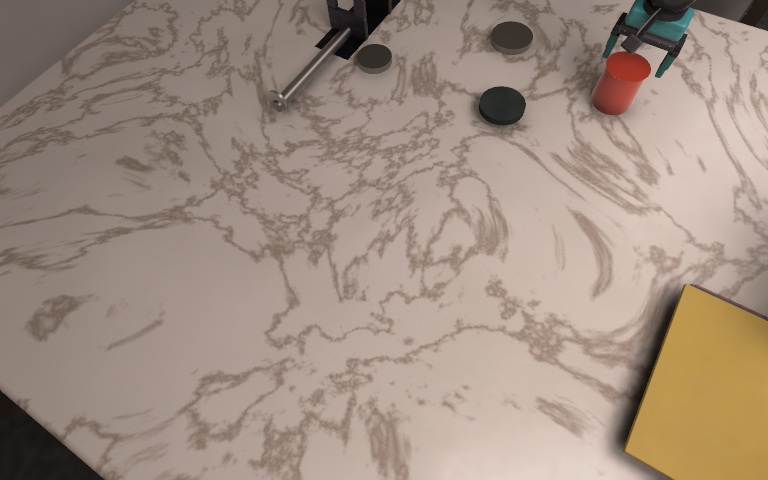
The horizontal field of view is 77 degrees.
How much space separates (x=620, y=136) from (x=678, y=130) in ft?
0.37

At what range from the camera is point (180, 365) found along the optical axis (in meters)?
0.76

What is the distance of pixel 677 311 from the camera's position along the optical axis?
727mm

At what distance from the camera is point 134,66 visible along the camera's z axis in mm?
1090

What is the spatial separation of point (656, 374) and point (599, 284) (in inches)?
6.40

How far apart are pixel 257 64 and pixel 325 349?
0.67 m

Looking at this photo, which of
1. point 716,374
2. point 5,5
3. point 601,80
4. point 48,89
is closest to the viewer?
point 716,374

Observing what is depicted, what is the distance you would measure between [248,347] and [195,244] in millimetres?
223

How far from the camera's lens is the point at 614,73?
2.924 feet

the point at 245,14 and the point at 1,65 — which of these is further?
the point at 1,65

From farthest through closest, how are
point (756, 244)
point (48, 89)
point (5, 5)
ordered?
point (5, 5)
point (48, 89)
point (756, 244)

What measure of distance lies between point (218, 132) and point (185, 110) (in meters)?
0.10

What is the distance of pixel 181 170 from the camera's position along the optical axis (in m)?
0.94

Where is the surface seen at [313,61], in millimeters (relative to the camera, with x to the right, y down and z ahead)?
(-150, -380, 1033)

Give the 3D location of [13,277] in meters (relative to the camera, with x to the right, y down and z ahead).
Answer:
(-0.650, 0.066, 0.851)

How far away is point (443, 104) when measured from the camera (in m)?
0.99

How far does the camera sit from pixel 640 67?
0.90 metres

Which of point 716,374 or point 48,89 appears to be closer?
point 716,374

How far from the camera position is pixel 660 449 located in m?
0.64

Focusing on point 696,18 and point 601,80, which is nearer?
point 601,80

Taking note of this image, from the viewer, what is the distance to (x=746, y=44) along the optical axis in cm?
103.2

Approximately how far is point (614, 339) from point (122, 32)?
1.24 meters

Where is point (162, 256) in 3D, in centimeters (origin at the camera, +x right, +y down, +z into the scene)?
(-39.1, 2.9, 85.7)
